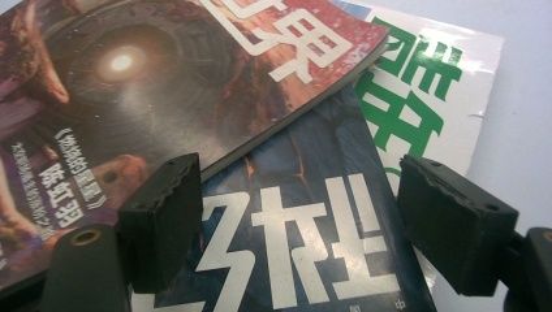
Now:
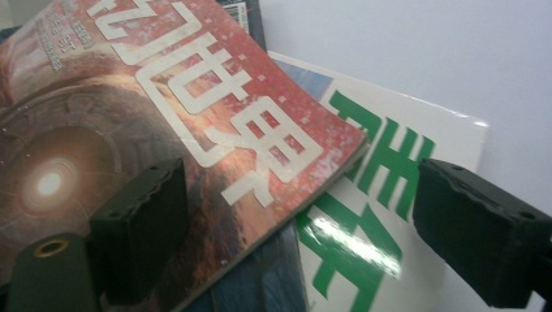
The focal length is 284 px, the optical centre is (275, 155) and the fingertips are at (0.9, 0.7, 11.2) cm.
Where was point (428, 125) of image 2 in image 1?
[456, 39]
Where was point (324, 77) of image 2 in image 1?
[364, 8]
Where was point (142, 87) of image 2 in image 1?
out of view
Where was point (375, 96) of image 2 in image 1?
[409, 21]
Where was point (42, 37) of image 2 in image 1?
out of view
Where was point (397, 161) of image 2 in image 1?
[432, 63]
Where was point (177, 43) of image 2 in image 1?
out of view
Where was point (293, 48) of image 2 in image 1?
out of view
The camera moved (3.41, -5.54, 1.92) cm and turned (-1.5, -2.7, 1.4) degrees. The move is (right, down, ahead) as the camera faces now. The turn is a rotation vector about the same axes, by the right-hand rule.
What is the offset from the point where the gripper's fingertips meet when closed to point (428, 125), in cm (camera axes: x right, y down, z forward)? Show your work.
Match in image 1: (456, 39)
Lens distortion: small
Corrected for the turn = (456, 39) rotated by (1.5, 2.7, -1.4) degrees = (475, 22)
Disparity in y = 22 − 125 = -103 px
Pixels from centre = 22 − 155 = -133 px
Depth = (focal length × move down − pixels from centre × move ahead) ÷ disparity = (284 × (-5.54) − (-133) × 1.92) ÷ (-103) = (-1573.36 − (-255.36)) ÷ (-103) = -1318 ÷ (-103) = 12.8 cm
Right of the camera = (x − centre x) × depth ÷ focal length = (428 − 275) × 12.8 ÷ 284 = 6.9 cm
Down from the camera = (y − centre y) × depth ÷ focal length = (125 − 155) × 12.8 ÷ 284 = -1.4 cm
Offset = (right, down, depth) − fingertips = (6.9, -1.4, 12.8) − (0.9, 0.7, 11.2) = (6.0, -2.1, 1.6) cm
Between the fingers? no
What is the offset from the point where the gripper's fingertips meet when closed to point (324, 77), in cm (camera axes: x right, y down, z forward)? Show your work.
Match in image 1: (364, 8)
Lens distortion: small
Corrected for the turn = (364, 8) rotated by (1.5, 2.7, -1.4) degrees = (376, -6)
Disparity in y = -6 − 77 = -83 px
Pixels from centre = -6 − 155 = -161 px
Depth = (focal length × move down − pixels from centre × move ahead) ÷ disparity = (284 × (-5.54) − (-161) × 1.92) ÷ (-83) = (-1573.36 − (-309.12)) ÷ (-83) = -1264.24 ÷ (-83) = 15.2 cm
Right of the camera = (x − centre x) × depth ÷ focal length = (324 − 275) × 15.2 ÷ 284 = 2.6 cm
Down from the camera = (y − centre y) × depth ÷ focal length = (77 − 155) × 15.2 ÷ 284 = -4.2 cm
Offset = (right, down, depth) − fingertips = (2.6, -4.2, 15.2) − (0.9, 0.7, 11.2) = (1.7, -4.9, 4.0) cm
Between the fingers? no
